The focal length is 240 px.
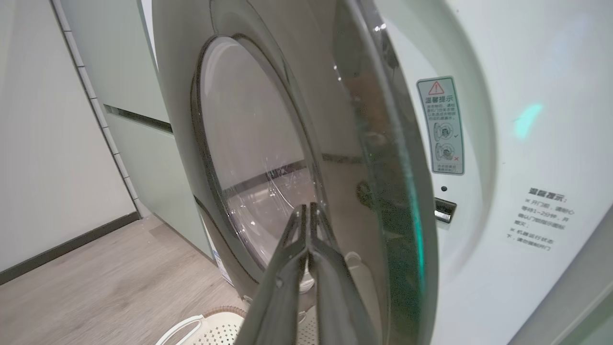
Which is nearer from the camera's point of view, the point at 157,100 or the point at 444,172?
the point at 444,172

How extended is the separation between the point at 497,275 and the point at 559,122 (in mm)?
133

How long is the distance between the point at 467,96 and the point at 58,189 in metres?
1.230

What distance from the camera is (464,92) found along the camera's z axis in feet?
0.553

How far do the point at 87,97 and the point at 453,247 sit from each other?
3.730 feet

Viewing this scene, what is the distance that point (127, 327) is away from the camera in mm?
624

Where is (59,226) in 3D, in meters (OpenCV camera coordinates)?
(-0.949, 0.207, 0.863)

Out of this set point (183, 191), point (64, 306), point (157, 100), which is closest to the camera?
point (157, 100)

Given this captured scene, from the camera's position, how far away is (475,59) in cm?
15.1

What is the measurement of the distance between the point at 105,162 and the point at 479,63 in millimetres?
1203

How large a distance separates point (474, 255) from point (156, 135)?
651 millimetres

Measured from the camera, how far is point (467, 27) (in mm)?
149

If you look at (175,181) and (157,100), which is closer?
(157,100)

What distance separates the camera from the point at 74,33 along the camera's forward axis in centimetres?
68.4

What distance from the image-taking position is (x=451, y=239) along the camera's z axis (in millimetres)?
224

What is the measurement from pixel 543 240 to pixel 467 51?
0.147 meters

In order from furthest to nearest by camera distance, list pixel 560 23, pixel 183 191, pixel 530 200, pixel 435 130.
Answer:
pixel 183 191 → pixel 435 130 → pixel 530 200 → pixel 560 23

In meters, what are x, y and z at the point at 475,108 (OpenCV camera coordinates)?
(0.124, -0.047, 0.166)

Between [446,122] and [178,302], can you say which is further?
[178,302]

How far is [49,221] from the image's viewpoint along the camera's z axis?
0.827 metres

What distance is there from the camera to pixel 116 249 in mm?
903

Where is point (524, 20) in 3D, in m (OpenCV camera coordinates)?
(0.130, -0.091, 0.130)

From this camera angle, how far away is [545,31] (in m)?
0.126
